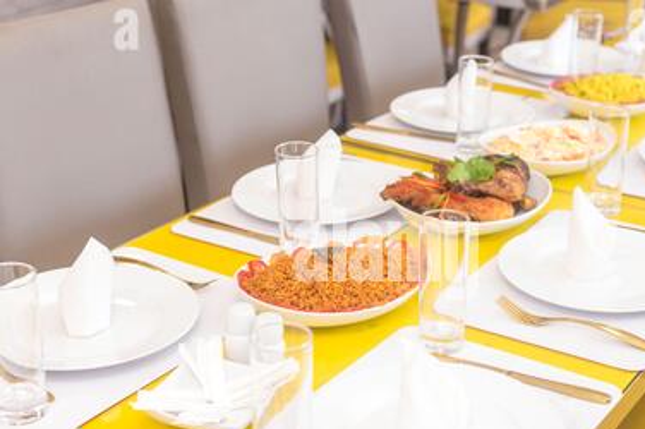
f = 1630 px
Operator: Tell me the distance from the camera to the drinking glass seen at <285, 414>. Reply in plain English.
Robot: The drinking glass seen at <285, 414> lies at roughly 5.1 feet from the camera.
